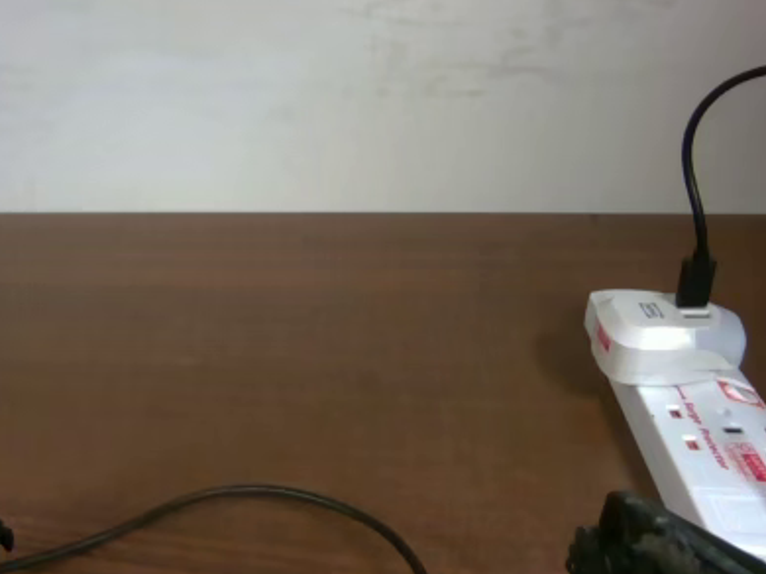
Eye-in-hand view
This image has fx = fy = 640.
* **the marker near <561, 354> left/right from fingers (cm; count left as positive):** no marker in this image
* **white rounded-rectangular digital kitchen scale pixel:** not in frame
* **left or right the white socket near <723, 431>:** right
